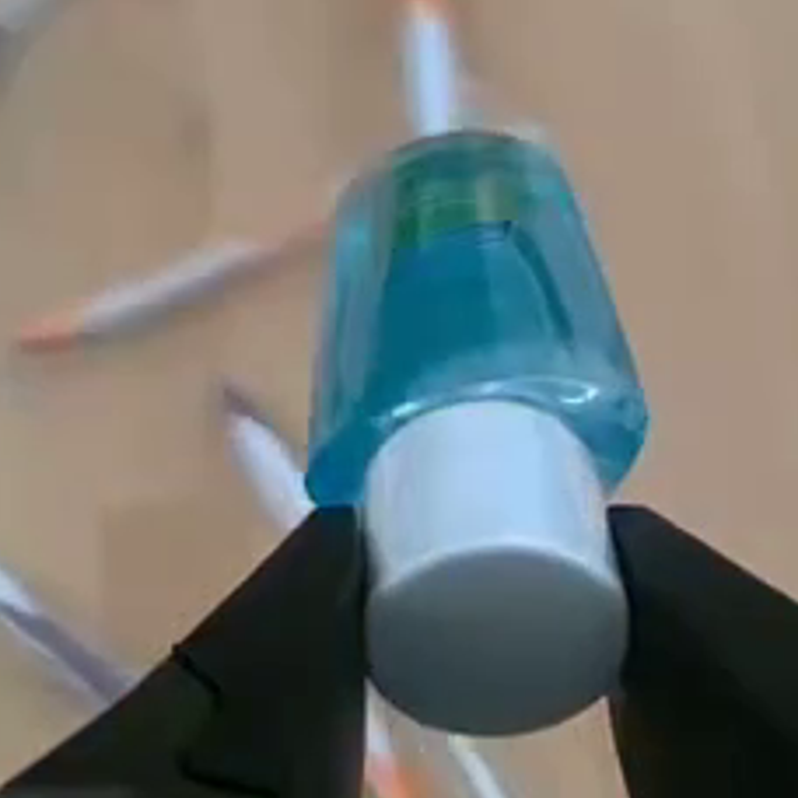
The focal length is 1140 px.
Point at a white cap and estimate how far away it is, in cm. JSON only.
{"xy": [498, 596], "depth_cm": 9.2}
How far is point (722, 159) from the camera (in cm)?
38.2
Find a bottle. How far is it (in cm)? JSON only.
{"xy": [481, 411], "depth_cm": 10.6}
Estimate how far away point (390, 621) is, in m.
0.093
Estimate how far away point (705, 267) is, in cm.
37.2
